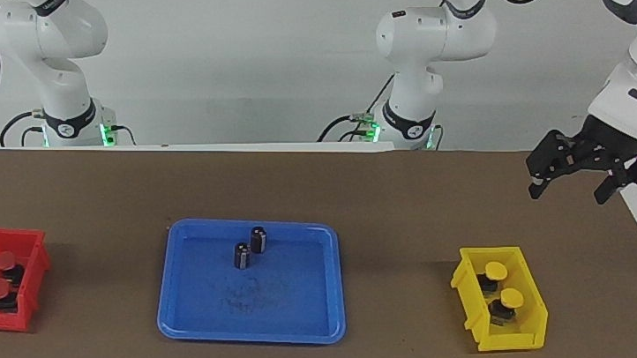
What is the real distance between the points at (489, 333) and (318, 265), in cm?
32.6
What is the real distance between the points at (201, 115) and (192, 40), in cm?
30.4
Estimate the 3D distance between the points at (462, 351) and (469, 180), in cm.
43.2
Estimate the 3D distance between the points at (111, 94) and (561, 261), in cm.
144.2
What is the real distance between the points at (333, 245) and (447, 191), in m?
0.312
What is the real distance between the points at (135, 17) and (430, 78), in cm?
90.7
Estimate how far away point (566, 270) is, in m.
1.071
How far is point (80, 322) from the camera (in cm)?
98.3
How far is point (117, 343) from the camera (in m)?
0.962
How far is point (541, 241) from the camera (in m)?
1.109
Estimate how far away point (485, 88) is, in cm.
190.3
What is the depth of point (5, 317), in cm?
94.3
